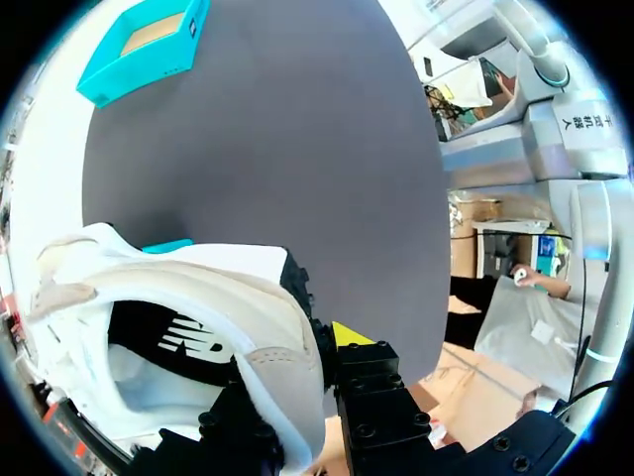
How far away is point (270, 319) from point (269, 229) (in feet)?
1.086

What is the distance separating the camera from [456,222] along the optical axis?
3.338 feet

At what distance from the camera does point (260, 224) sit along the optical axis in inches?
15.23

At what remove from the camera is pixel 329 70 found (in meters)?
0.383

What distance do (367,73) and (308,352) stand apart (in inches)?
23.84

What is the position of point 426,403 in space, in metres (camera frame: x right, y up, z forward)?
(0.984, -1.416, 1.252)

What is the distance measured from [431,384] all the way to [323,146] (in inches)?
101.76

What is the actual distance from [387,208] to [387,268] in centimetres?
13.8

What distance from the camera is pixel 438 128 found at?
100.9 centimetres

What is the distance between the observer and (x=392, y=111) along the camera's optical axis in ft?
1.425

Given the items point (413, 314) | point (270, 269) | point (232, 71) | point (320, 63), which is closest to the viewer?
point (270, 269)

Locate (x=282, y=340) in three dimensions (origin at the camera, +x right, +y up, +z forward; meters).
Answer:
(-0.012, -0.035, 0.069)

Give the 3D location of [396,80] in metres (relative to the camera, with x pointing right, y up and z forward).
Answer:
(0.231, 0.459, 0.429)

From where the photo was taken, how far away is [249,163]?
0.369 meters

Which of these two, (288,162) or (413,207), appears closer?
(288,162)

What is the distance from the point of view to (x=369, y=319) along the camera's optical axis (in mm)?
471

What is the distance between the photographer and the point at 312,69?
37.3 centimetres

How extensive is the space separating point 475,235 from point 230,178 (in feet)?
6.837

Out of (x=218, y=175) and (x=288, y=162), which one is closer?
(x=218, y=175)

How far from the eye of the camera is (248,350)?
6.3cm

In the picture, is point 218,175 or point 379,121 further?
point 379,121

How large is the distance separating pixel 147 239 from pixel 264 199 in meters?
0.263

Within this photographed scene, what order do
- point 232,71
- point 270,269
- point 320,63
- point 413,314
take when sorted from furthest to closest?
point 413,314 → point 320,63 → point 232,71 → point 270,269
